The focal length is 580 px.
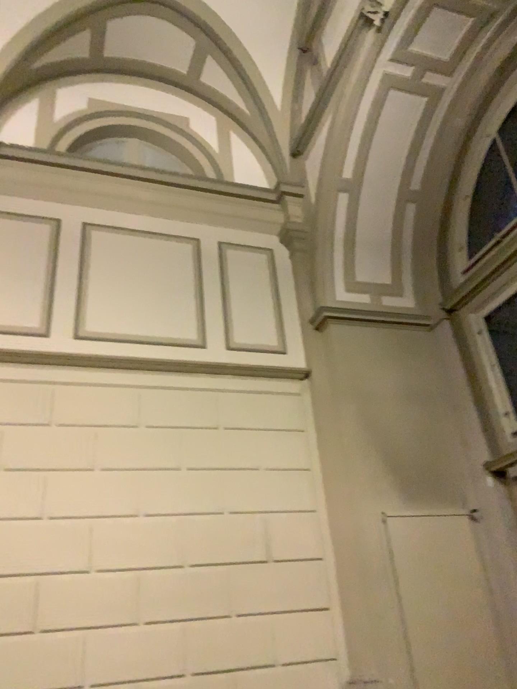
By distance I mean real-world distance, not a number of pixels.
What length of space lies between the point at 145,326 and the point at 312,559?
7.71ft

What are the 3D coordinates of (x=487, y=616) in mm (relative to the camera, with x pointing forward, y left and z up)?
(4250, -1698, -2059)

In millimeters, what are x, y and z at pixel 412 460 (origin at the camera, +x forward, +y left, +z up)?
(4777, -1283, -1019)

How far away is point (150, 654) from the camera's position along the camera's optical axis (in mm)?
3791

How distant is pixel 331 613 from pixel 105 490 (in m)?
1.91

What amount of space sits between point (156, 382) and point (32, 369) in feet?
3.18

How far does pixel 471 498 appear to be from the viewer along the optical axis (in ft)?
15.4

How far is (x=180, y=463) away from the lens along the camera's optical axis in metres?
4.51

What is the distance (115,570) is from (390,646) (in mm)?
2007

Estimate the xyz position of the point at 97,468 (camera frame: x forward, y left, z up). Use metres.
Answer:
(4.28, 1.19, -0.97)

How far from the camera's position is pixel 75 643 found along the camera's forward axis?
12.1 feet

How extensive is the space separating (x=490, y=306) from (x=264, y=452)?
228cm

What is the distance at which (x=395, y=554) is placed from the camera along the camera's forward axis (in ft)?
14.0

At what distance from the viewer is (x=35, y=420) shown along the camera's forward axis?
4.32 m

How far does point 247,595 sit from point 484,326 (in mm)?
2948

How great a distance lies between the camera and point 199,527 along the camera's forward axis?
169 inches

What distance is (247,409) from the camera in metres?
4.93

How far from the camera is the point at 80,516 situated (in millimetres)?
4082
